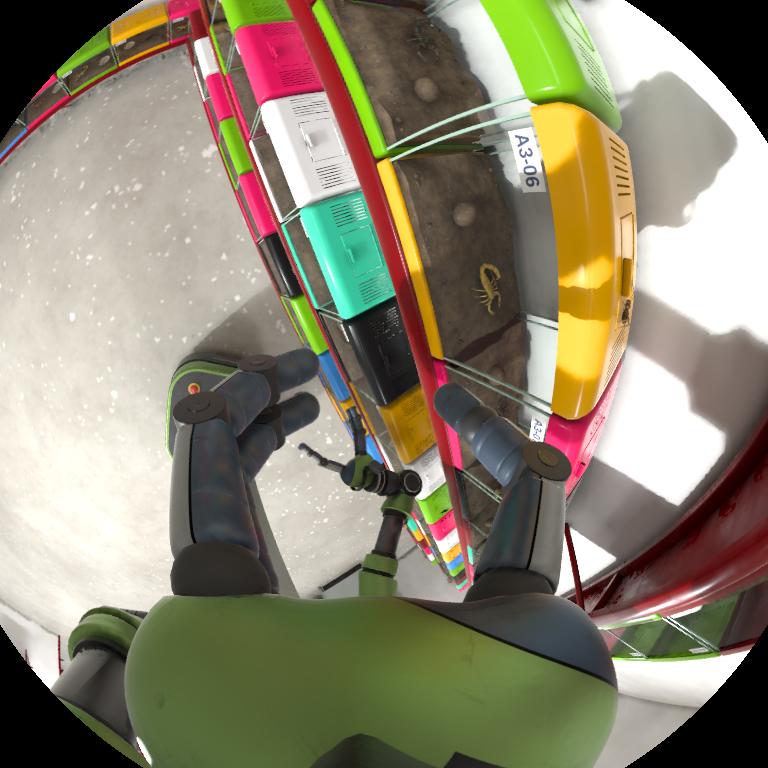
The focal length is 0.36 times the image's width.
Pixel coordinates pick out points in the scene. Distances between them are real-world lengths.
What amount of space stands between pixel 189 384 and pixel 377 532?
7.014 ft

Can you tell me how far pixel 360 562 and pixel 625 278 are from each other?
3.00 m

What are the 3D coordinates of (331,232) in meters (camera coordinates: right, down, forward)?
(-0.088, -0.254, 0.404)

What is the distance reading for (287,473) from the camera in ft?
5.05

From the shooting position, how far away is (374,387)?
585mm

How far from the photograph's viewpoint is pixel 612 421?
0.30 m

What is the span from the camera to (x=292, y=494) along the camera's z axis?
1617mm

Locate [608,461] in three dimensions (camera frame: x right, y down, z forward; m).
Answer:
(0.368, 0.127, 0.329)

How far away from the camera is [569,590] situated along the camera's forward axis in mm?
613

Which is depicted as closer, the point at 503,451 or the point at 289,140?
the point at 503,451

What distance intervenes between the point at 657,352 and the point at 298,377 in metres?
0.36

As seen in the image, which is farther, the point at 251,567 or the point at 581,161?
the point at 581,161

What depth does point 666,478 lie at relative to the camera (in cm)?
22.8

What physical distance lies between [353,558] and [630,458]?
2.66m

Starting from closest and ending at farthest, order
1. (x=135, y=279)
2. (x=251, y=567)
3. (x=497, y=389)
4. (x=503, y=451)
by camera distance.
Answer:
(x=251, y=567) → (x=503, y=451) → (x=497, y=389) → (x=135, y=279)

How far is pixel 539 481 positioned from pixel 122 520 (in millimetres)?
2039

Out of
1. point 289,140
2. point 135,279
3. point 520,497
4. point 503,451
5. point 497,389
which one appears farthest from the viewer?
point 135,279

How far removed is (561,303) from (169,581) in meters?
2.63

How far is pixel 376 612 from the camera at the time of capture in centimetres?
2.8

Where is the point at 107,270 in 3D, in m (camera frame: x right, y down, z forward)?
(-1.163, -0.478, 0.650)

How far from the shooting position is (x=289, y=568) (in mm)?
1875

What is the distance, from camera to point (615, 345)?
16.4 centimetres

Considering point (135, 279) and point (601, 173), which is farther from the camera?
point (135, 279)
